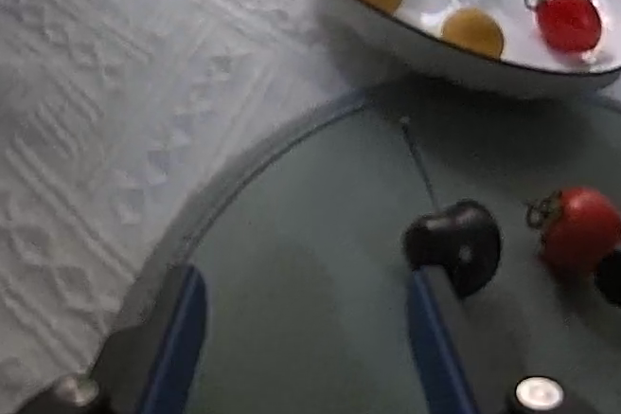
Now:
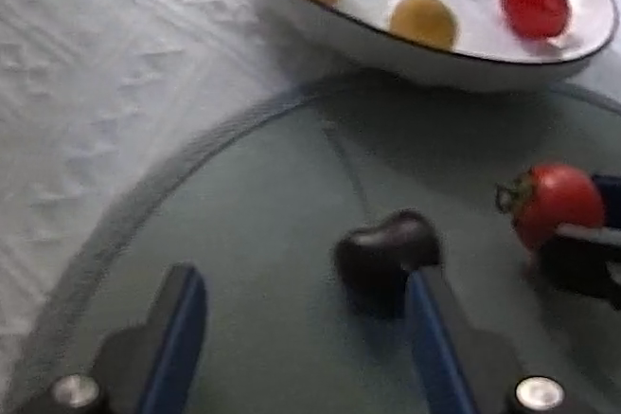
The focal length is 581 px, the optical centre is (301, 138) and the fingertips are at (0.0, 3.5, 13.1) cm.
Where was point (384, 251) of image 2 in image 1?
[450, 236]
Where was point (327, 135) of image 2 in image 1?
[401, 129]
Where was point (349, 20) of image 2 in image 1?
[409, 28]
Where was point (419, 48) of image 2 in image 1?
[471, 56]
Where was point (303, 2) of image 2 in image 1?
[366, 11]
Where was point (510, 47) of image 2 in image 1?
[547, 60]
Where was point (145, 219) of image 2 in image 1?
[225, 206]
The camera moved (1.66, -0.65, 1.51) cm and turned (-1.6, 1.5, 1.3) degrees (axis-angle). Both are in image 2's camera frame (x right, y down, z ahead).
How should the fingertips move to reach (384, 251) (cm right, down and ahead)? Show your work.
Same point in image 1: (450, 236)
Lens distortion: too large to triangulate
Depth by eye: about 13.5 cm
Right of the camera = (x - centre x) * depth / focal length = (384 - 301) * 13.5 / 581 = 1.9 cm
Down from the camera = (y - centre y) * depth / focal length = (251 - 138) * 13.5 / 581 = 2.6 cm
Offset = (right, down, depth) - fingertips = (1.9, 2.6, 13.5) - (0.0, 3.5, 13.1) = (1.9, -0.9, 0.4) cm
Between the fingers? maybe
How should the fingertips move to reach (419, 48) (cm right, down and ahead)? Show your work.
Same point in image 1: (471, 56)
Lens distortion: too large to triangulate
Depth by eye: about 17.5 cm
Right of the camera: about 3.7 cm
Down from the camera: about -2.8 cm
Offset = (right, down, depth) - fingertips = (3.7, -2.8, 17.5) - (0.0, 3.5, 13.1) = (3.7, -6.3, 4.4) cm
Between the fingers? no
